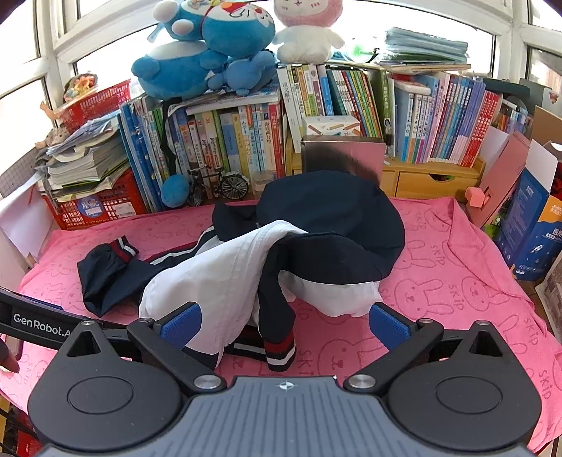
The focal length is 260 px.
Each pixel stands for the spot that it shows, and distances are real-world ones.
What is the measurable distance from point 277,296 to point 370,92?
1.581 ft

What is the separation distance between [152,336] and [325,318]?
1.071 ft

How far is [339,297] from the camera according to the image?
10.27 inches

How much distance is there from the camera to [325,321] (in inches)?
14.59

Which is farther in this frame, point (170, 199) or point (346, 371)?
point (170, 199)

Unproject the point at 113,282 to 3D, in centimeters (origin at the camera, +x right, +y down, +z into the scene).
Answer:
(-32.7, 7.5, 41.6)

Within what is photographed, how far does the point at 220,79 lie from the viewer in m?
0.460

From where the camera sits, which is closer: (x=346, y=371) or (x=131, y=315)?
(x=346, y=371)

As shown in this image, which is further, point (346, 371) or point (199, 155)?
point (199, 155)

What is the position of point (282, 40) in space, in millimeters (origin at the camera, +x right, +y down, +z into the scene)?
(-9, -429, 438)

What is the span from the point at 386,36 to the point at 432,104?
7.53 inches

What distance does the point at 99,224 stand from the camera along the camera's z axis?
1.998 feet

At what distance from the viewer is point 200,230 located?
54.6 cm

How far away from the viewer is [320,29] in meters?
0.417

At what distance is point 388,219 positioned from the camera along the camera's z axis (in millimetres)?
461

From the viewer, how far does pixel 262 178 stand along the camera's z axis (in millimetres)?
572

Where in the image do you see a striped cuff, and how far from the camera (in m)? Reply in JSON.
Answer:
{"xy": [281, 351], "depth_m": 0.296}

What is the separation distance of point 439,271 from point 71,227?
0.962 m
